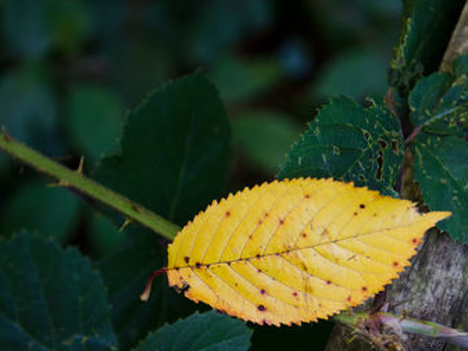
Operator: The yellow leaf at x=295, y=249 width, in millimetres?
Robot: roughly 43 millimeters
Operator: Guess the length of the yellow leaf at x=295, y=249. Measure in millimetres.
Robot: roughly 87 millimeters
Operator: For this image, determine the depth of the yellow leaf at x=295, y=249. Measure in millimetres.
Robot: roughly 237 millimeters
